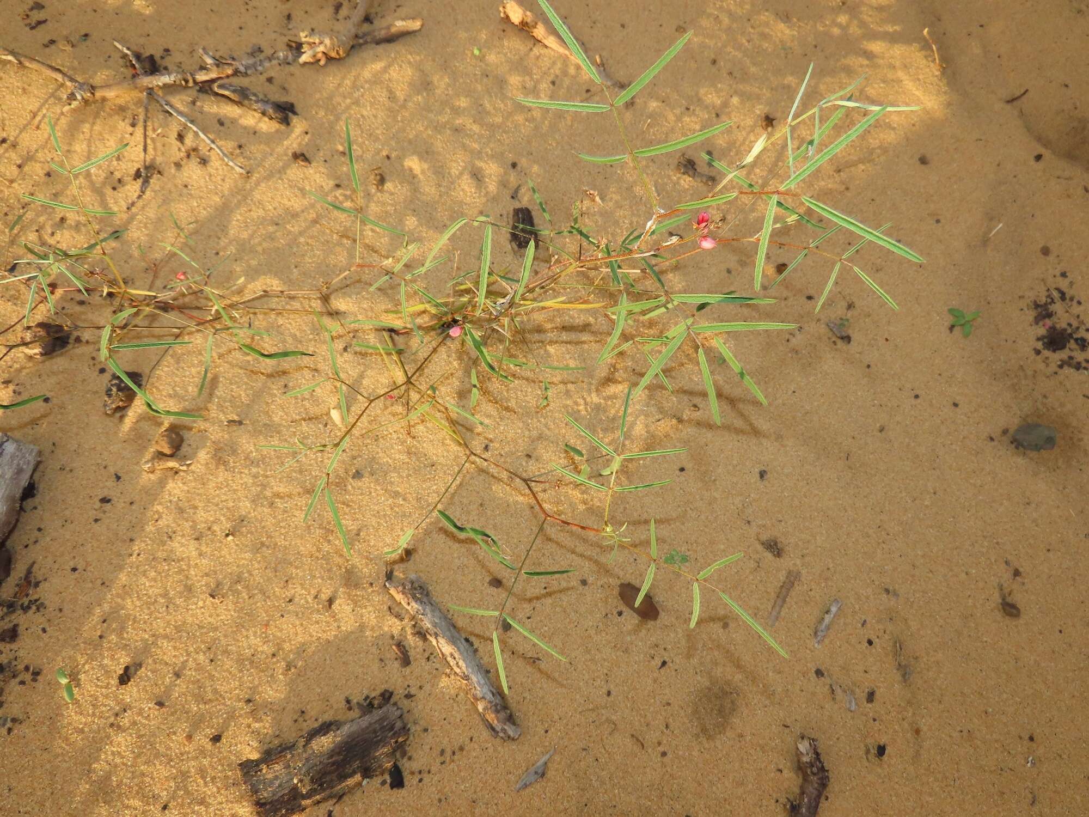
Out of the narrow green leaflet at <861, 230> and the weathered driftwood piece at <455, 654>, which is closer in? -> the narrow green leaflet
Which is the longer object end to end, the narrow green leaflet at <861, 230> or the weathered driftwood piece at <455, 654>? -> the weathered driftwood piece
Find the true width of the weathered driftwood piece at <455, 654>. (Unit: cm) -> 1.4 centimeters
